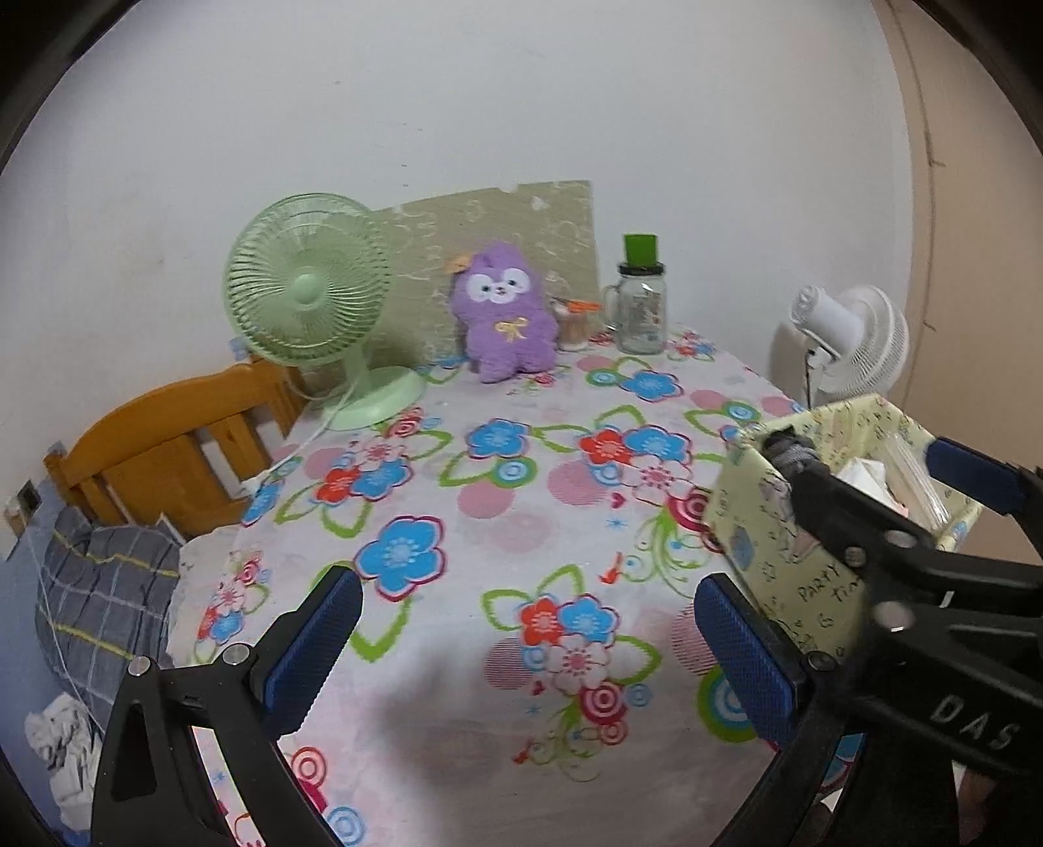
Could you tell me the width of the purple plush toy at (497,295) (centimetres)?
It measures about 12.2cm.
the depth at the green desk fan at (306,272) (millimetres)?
361mm.
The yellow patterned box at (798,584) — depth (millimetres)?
The camera is 185mm from the yellow patterned box at (798,584).
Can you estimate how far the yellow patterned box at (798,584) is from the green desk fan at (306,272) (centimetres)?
My estimate is 51.8cm.
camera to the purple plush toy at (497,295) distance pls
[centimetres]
The camera is 55.0cm from the purple plush toy at (497,295).
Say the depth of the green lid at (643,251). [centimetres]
Roughly 51.6cm from the viewpoint.
